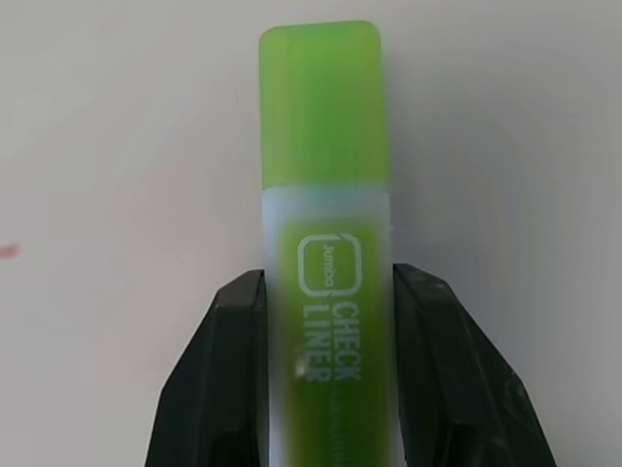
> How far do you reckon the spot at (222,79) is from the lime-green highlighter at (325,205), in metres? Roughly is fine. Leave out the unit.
0.07
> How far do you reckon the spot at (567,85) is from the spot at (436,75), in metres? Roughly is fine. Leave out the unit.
0.03
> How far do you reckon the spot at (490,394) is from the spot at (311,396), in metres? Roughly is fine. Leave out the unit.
0.03
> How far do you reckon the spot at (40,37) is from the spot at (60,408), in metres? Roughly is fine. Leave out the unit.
0.11
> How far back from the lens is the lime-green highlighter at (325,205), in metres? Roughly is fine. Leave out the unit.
0.11
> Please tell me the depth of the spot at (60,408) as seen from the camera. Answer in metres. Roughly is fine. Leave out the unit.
0.16
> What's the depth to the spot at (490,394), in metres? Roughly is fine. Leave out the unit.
0.08
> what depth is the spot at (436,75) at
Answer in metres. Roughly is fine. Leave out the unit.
0.15
